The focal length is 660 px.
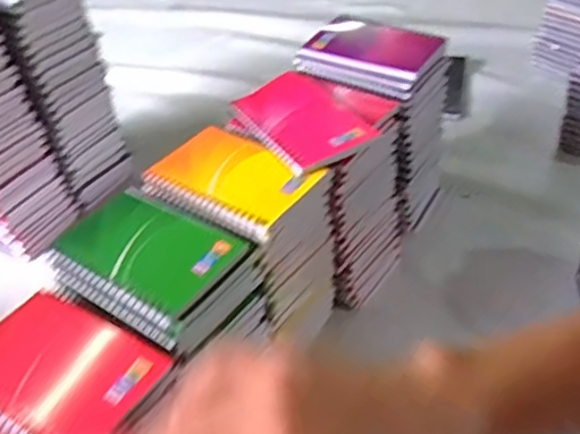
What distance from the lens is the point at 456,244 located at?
0.74m

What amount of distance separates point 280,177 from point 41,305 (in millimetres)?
195

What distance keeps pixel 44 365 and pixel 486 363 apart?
28.1 cm

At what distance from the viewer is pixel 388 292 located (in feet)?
2.21

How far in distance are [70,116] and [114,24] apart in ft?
1.52

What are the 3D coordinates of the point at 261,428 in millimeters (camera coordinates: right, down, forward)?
(-10, 75, 242)

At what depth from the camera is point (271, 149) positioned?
0.54 m

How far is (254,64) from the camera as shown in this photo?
3.660 ft

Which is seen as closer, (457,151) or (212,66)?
(457,151)

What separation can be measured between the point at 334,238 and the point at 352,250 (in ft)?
0.13

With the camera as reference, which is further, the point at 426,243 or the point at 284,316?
the point at 426,243

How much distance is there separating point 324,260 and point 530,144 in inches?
15.17

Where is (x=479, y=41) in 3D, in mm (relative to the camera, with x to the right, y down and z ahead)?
(303, -281, 1023)

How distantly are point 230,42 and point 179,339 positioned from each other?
76.1 centimetres

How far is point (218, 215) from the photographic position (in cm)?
50.0

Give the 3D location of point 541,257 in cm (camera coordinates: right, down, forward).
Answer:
(27.6, 4.5, 71.4)

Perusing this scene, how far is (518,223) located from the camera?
748 mm

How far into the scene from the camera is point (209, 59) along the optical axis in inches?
44.02

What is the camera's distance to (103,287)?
1.544 ft

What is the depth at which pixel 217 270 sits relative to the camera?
463mm

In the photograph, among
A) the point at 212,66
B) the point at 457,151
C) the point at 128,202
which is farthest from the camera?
the point at 212,66

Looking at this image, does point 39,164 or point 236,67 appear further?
point 236,67

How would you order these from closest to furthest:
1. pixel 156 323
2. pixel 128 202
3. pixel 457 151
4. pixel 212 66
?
pixel 156 323 < pixel 128 202 < pixel 457 151 < pixel 212 66
